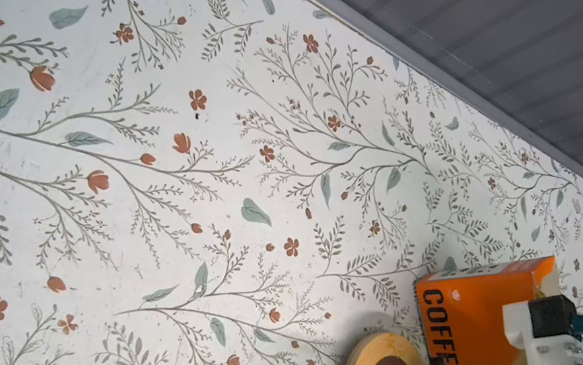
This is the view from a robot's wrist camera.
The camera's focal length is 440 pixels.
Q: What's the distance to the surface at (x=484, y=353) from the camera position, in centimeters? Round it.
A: 42 centimeters.
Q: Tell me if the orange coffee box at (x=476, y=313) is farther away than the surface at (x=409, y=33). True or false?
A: False.
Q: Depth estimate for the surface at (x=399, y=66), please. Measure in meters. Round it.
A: 0.55 meters.
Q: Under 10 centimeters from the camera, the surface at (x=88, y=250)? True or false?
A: False.
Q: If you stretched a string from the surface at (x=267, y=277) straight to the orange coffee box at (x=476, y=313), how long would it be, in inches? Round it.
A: 8 inches.
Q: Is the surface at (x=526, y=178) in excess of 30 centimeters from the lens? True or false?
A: True.
